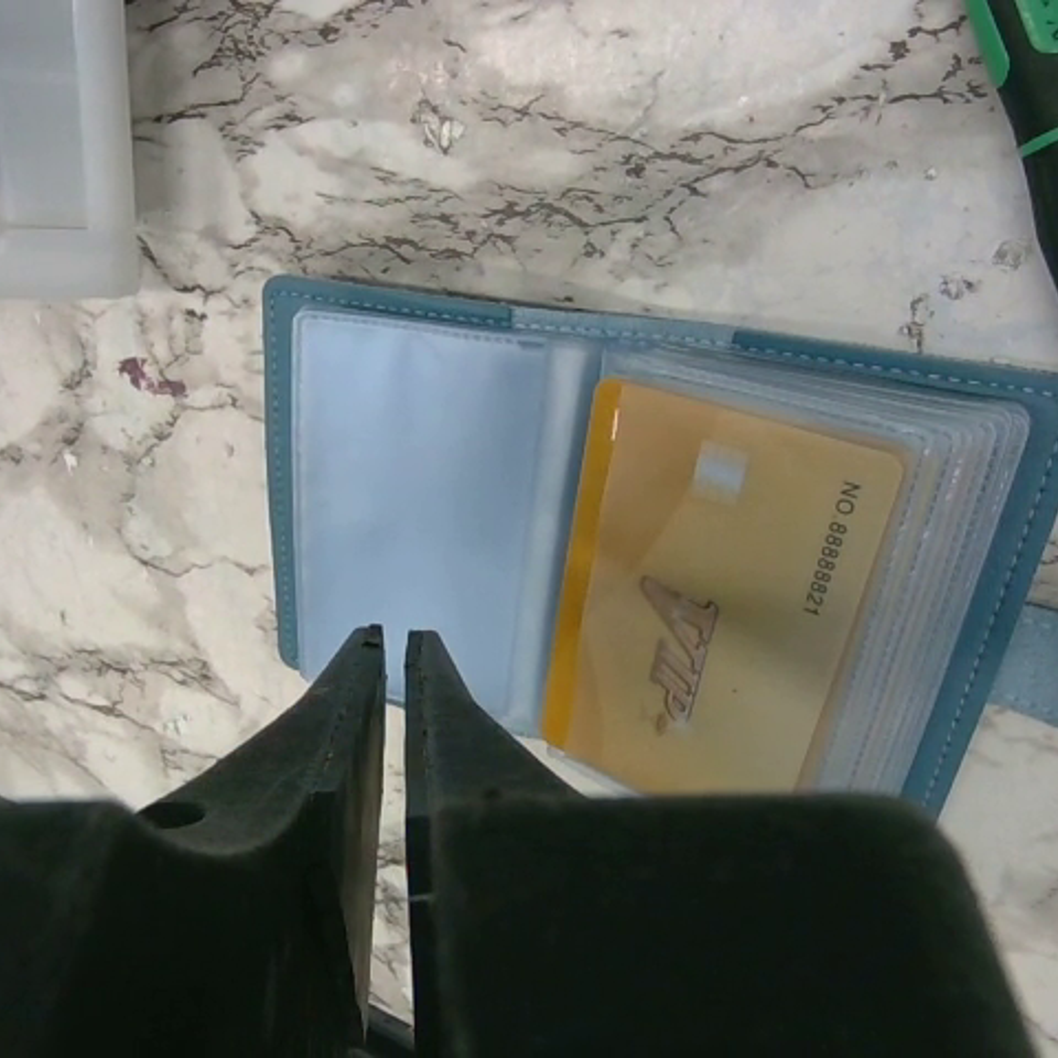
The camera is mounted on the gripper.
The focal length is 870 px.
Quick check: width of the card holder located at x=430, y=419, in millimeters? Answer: The true width of the card holder located at x=430, y=419 is 95 mm.
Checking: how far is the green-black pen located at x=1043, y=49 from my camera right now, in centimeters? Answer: In this image, the depth of the green-black pen located at x=1043, y=49 is roughly 11.8 cm.
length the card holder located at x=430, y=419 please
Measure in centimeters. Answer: The real-world length of the card holder located at x=430, y=419 comes to approximately 15.4 cm.
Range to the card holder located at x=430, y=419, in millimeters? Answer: From the lens, the card holder located at x=430, y=419 is about 179 mm away.
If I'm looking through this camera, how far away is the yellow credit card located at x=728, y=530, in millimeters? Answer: In this image, the depth of the yellow credit card located at x=728, y=530 is roughly 152 mm.
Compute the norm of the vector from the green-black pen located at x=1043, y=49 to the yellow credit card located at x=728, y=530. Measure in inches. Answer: Taking depth into account, the green-black pen located at x=1043, y=49 and the yellow credit card located at x=728, y=530 are 3.2 in apart.
